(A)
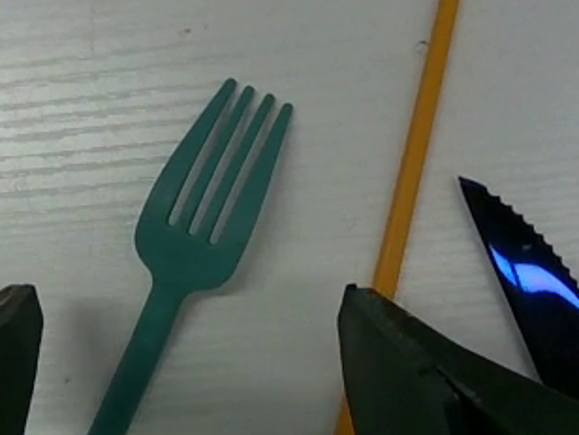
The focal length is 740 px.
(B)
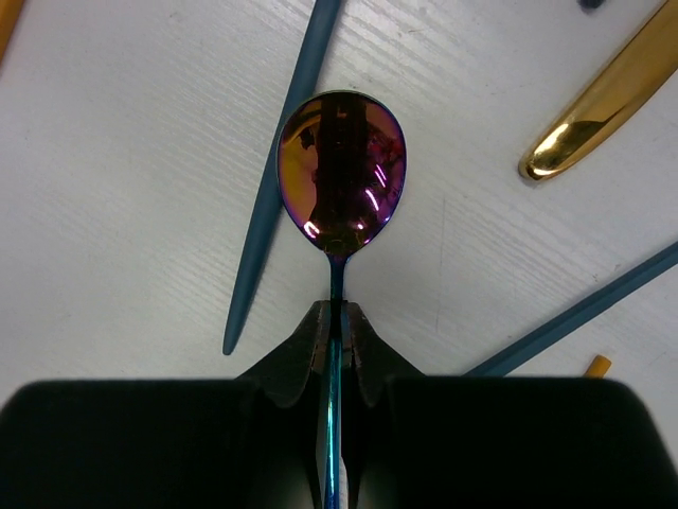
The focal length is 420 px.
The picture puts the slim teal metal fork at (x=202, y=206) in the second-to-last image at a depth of 16.0 centimeters.
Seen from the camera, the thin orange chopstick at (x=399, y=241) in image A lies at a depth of 16.8 centimeters.
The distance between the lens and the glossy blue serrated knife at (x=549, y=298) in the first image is 16.9 centimeters.
